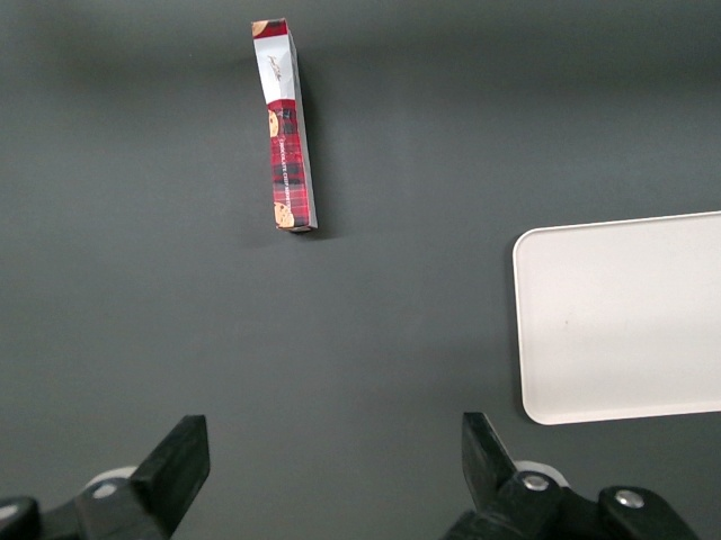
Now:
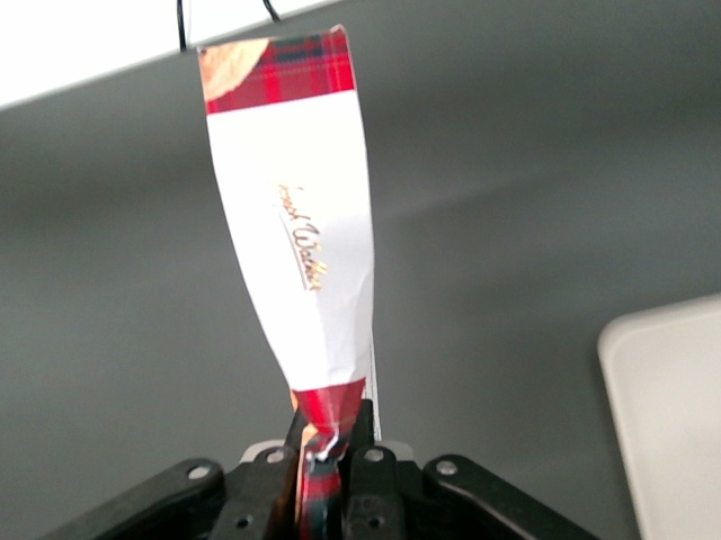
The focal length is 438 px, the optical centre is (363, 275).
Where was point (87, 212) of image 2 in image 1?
[144, 66]
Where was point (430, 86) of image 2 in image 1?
[413, 18]
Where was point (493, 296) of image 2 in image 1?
[433, 176]
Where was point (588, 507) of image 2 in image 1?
[476, 338]
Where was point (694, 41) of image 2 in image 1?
[594, 20]
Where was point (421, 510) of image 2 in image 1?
on the gripper
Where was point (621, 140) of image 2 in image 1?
[537, 80]
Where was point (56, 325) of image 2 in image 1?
[105, 149]
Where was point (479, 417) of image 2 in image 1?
[410, 262]
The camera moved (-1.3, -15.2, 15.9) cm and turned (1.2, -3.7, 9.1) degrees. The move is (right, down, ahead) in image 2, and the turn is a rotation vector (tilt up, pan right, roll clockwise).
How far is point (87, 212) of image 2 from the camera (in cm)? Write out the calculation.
Match in image 1: (144, 66)
Lens distortion: small
With the camera's turn undone = (144, 66) rotated by (-1.2, 3.7, -9.1) degrees = (152, 117)
Disparity in y = 117 - 212 = -95 px
Pixels from centre = 117 - 275 = -158 px
Depth = (focal length * move down - pixels from centre * move ahead) / disparity = (438 * (-15.2) - (-158) * 15.9) / (-95) = (-6657.6 - (-2512.2)) / (-95) = -4145.4 / (-95) = 43.6 cm
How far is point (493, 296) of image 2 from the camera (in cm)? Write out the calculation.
Match in image 1: (433, 176)
Lens distortion: small
With the camera's turn undone = (433, 176) rotated by (-1.2, 3.7, -9.1) degrees = (446, 172)
Disparity in y = 172 - 296 = -124 px
Pixels from centre = 172 - 275 = -103 px
Depth = (focal length * move down - pixels from centre * move ahead) / disparity = (438 * (-15.2) - (-103) * 15.9) / (-124) = (-6657.6 - (-1637.7)) / (-124) = -5019.9 / (-124) = 40.5 cm
